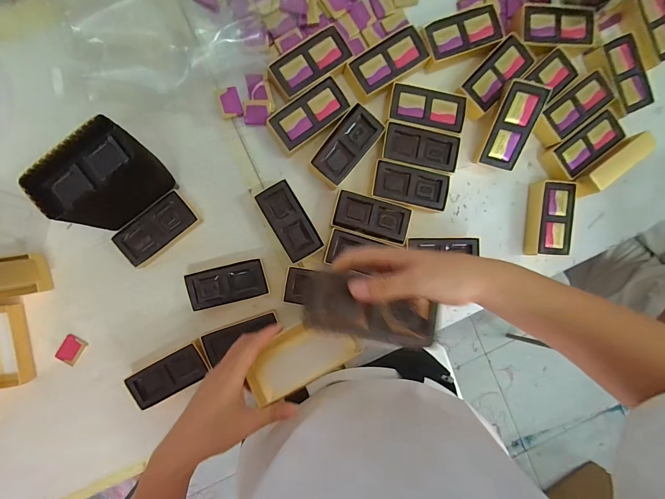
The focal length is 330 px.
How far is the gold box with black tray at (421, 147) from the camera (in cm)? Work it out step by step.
Endpoints: (383, 139), (458, 155)
Real size ~ 11.6 cm
Size in the image = sqrt((458 - 383)**2 + (155 - 139)**2) = 77 px
Distance from the camera = focal length * real size / size in the image = 330 * 11.6 / 77 = 49.7 cm
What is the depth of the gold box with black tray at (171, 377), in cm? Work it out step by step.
Endpoints: (132, 396), (202, 358)
Real size ~ 12.1 cm
Size in the image = sqrt((202 - 132)**2 + (396 - 358)**2) = 80 px
Distance from the camera = focal length * real size / size in the image = 330 * 12.1 / 80 = 49.9 cm
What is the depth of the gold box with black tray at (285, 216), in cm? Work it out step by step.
Endpoints: (269, 186), (310, 255)
Real size ~ 12.0 cm
Size in the image = sqrt((310 - 269)**2 + (255 - 186)**2) = 80 px
Distance from the camera = focal length * real size / size in the image = 330 * 12.0 / 80 = 49.5 cm
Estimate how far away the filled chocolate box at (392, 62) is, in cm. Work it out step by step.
Endpoints: (351, 86), (422, 39)
Real size ~ 12.7 cm
Size in the image = sqrt((422 - 351)**2 + (86 - 39)**2) = 85 px
Distance from the camera = focal length * real size / size in the image = 330 * 12.7 / 85 = 49.3 cm
